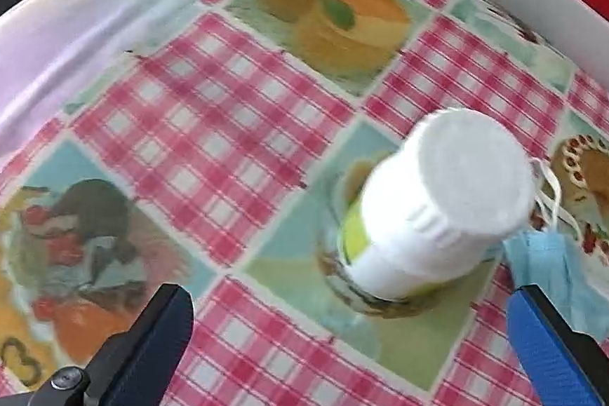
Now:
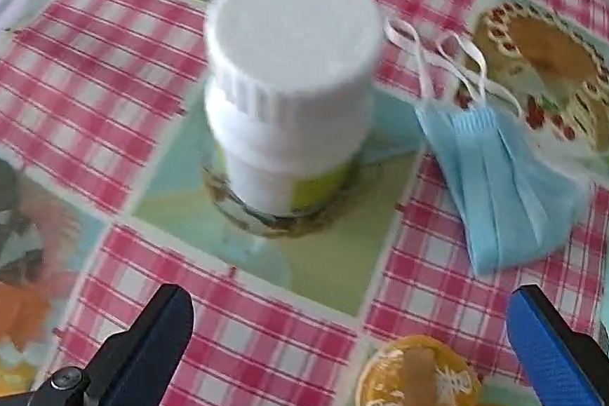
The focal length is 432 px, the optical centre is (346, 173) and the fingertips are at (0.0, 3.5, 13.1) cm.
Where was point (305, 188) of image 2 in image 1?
[420, 286]
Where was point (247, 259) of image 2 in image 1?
[345, 330]
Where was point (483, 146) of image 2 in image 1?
[551, 267]
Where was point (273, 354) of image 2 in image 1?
out of view
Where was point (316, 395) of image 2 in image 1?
out of view
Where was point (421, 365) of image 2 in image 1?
out of view
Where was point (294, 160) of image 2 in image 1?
[429, 268]
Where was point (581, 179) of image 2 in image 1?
out of view
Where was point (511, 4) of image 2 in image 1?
[584, 136]
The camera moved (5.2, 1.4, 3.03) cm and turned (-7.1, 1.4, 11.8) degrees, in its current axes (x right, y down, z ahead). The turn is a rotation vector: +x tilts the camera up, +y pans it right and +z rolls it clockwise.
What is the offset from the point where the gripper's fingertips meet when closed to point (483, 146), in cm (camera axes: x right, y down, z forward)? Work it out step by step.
Match in image 1: (551, 267)
Lens distortion: too large to triangulate
Estimated depth ≈ 20.0 cm
Right of the camera ≈ 6.5 cm
Down from the camera ≈ -1.3 cm
From the fingertips = (right, down, depth) − fingertips = (6.5, -1.3, 20.0) − (0.0, 3.5, 13.1) = (6.5, -4.8, 6.9) cm
Is that point where the fingertips would close? no
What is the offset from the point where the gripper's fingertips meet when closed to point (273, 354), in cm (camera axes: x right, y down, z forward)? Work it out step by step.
Match in image 1: out of view, so can't triangulate
Estimated depth ≈ 17.0 cm
Right of the camera ≈ -3.1 cm
Down from the camera ≈ 7.7 cm
From the fingertips = (right, down, depth) − fingertips = (-3.1, 7.7, 17.0) − (0.0, 3.5, 13.1) = (-3.1, 4.2, 3.9) cm
Is that point where the fingertips would close? no
